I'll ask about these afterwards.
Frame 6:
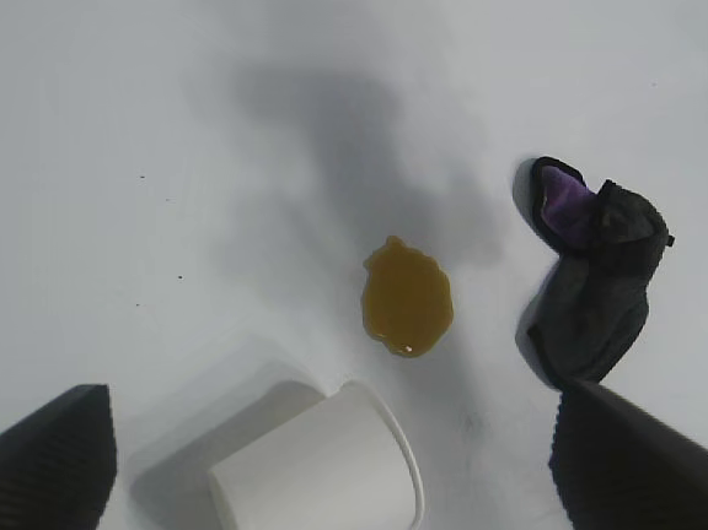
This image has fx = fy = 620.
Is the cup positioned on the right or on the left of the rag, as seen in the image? left
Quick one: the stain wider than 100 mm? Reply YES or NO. NO
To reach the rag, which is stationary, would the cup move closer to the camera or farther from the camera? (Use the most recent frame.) farther
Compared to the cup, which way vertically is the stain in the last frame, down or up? up
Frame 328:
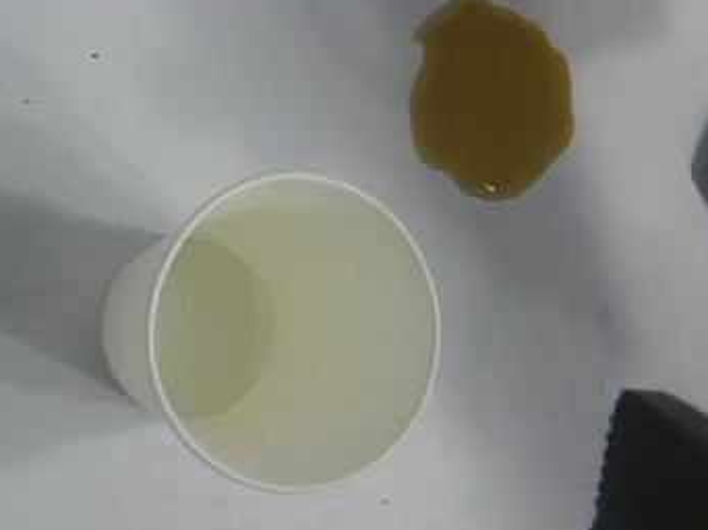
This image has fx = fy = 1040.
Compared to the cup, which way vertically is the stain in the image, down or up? up
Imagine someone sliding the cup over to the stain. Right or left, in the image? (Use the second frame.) right
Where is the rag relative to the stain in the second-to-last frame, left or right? right
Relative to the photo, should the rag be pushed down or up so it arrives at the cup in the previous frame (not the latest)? down
